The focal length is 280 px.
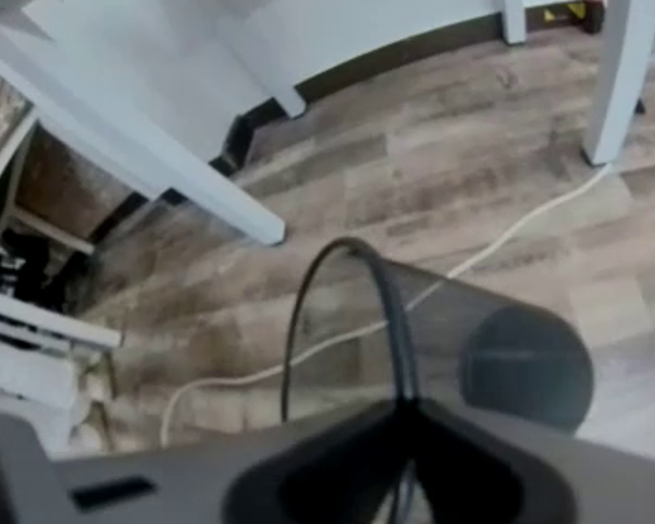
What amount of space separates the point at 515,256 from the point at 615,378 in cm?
24.8

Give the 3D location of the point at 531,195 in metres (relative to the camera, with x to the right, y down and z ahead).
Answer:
(0.359, -0.125, 0.399)

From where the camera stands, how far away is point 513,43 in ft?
1.815

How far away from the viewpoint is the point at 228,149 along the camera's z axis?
36.45 inches

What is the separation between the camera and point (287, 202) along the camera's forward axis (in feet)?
2.471

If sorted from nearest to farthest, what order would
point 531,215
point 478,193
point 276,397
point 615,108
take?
point 615,108
point 531,215
point 478,193
point 276,397

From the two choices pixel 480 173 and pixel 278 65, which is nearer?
pixel 480 173

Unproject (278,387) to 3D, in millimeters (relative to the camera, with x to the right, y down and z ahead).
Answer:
(-107, 253, 550)

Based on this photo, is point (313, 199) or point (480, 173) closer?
point (480, 173)

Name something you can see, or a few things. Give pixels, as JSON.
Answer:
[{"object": "wastebasket", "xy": [444, 326]}]

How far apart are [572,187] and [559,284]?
191 millimetres

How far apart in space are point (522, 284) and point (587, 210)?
0.603 ft

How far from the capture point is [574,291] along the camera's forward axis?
30.9cm

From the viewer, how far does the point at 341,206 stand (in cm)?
63.9

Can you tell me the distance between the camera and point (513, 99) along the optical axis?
494mm

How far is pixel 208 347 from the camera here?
719 millimetres

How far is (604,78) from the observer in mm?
224

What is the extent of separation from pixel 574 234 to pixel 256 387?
688mm
